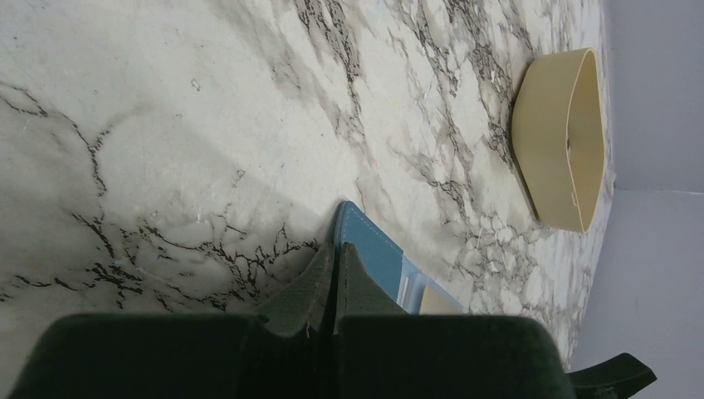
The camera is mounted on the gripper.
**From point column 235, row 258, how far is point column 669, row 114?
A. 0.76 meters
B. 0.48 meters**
A.

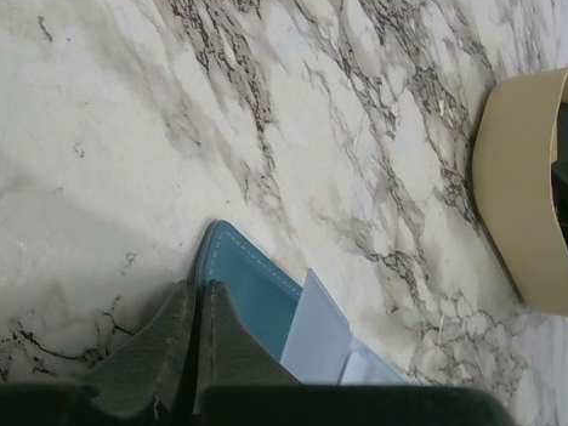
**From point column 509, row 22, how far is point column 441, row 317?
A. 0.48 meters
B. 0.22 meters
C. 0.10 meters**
B.

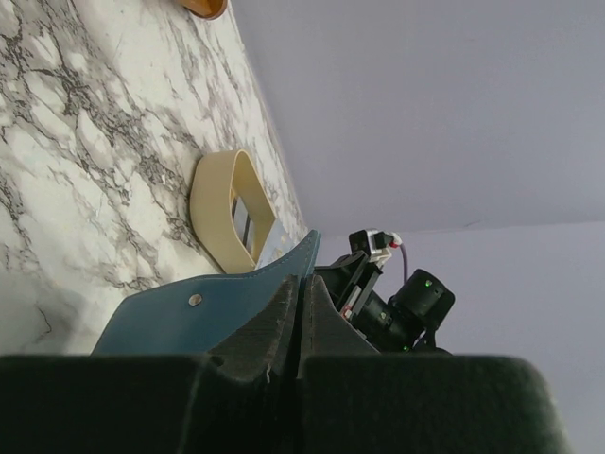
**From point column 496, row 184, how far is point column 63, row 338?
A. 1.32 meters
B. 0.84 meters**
B.

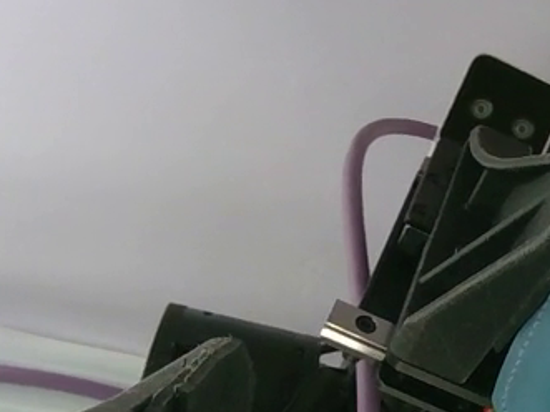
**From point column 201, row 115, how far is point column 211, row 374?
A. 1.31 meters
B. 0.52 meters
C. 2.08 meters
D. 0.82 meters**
B.

